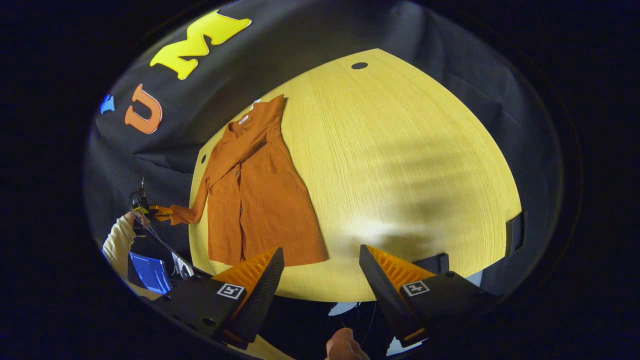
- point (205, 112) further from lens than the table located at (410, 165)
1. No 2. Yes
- 2
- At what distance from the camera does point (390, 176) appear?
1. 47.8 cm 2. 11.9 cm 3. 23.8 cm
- 3
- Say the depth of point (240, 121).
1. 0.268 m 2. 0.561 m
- 2
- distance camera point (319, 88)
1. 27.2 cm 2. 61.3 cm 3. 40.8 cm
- 3
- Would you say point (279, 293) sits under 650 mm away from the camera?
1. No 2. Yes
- 2
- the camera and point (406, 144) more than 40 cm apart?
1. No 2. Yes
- 1
